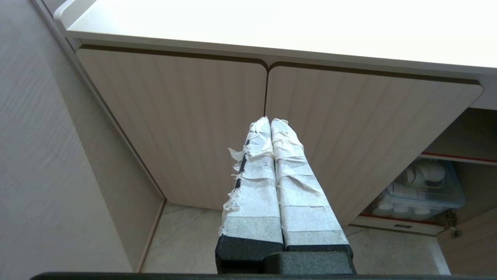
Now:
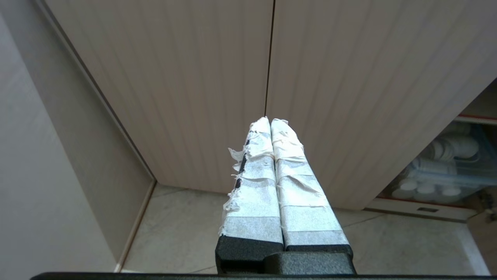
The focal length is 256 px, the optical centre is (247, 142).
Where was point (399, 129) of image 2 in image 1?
[369, 169]
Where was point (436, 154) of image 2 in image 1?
[408, 180]
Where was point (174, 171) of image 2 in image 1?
[183, 193]
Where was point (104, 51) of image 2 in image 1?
[134, 112]
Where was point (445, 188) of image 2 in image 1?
[416, 208]
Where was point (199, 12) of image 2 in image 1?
[210, 92]
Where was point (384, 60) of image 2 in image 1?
[351, 126]
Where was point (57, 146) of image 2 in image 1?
[94, 183]
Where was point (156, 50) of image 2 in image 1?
[175, 113]
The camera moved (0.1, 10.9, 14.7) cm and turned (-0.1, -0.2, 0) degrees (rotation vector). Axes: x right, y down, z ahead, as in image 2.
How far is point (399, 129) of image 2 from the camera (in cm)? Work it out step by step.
Same point in image 1: (369, 169)
Lens distortion: small
With the camera's turn undone = (369, 169) rotated by (0.1, 0.2, 0) degrees = (370, 169)
Shift in y = 169 − 129 = 40 px
Pixels from centre = 169 − 142 = 27 px
Depth = (focal length × move down − pixels from centre × move ahead) ÷ shift = (256 × 10.9 − 27 × 14.7) ÷ 40 = (2790.4 − 396.9) ÷ 40 = 2393.5 ÷ 40 = 59.8 cm
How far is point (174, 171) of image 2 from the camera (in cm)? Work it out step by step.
Same point in image 1: (183, 193)
Lens distortion: small
With the camera's turn undone = (183, 193) rotated by (0.1, 0.2, 0) degrees = (184, 192)
Shift in y = 192 − 171 = 21 px
Pixels from centre = 192 − 142 = 50 px
Depth = (focal length × move down − pixels from centre × move ahead) ÷ shift = (256 × 10.9 − 50 × 14.7) ÷ 21 = (2790.4 − 735) ÷ 21 = 2055.4 ÷ 21 = 97.9 cm
